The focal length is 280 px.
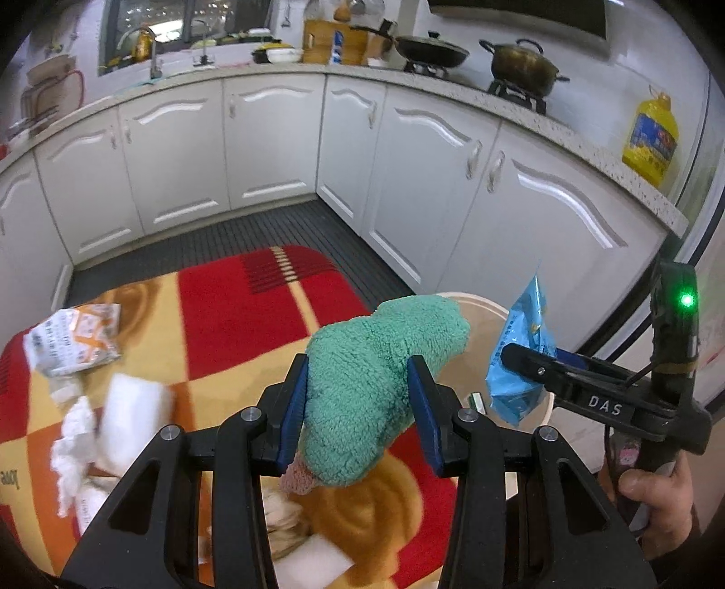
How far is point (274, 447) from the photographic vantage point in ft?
0.22

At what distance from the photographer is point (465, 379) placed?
0.53m

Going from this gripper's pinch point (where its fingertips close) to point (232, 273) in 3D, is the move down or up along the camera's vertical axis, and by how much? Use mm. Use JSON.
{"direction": "up", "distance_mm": 61}

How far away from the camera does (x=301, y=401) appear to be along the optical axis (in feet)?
0.30

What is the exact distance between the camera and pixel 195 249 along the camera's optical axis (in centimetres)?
107.5

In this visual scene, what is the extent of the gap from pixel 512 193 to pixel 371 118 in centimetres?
58.9

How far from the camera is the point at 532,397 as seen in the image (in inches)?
6.50

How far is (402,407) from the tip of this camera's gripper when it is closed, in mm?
30

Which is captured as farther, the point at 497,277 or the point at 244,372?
the point at 497,277

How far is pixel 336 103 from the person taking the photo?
3.247 feet

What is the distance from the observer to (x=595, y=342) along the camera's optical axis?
0.45 metres

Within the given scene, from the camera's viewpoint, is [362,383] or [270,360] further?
[270,360]

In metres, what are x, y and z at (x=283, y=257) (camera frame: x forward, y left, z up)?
(0.336, 0.093, 0.049)

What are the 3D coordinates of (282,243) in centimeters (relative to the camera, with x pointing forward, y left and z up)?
(117.3, 33.6, 23.3)

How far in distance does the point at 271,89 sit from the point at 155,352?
1.16m

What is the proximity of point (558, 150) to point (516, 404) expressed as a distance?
527 mm

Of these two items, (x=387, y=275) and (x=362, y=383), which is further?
(x=387, y=275)

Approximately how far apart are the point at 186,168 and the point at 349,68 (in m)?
0.79

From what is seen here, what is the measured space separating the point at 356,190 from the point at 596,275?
92.7cm

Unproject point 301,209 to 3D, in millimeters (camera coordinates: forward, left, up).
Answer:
(1376, 297, 449)

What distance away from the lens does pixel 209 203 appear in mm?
1127

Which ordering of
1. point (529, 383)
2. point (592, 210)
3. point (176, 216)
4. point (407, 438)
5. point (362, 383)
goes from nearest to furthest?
point (362, 383)
point (529, 383)
point (407, 438)
point (592, 210)
point (176, 216)

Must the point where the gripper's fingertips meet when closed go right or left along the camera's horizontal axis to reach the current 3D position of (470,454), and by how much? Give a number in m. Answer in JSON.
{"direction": "right", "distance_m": 0.029}

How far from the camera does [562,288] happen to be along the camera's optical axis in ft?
1.65

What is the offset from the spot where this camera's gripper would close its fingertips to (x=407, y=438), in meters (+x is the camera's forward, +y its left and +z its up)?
(0.076, -0.040, -0.082)

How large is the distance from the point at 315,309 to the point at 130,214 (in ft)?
4.00

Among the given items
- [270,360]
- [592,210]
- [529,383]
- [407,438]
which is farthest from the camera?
[592,210]
